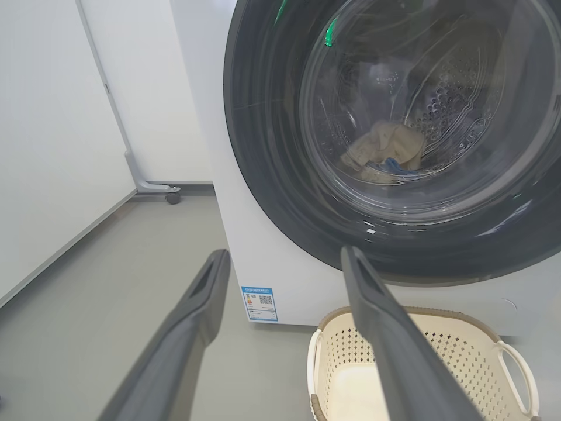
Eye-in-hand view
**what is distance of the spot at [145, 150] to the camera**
106.6 centimetres

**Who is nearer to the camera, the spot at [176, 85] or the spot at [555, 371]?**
the spot at [555, 371]

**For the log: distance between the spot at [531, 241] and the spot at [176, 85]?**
97.1 centimetres

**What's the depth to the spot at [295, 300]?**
56.0 centimetres

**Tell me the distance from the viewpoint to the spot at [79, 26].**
83.5 centimetres

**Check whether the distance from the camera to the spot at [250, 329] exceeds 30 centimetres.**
yep

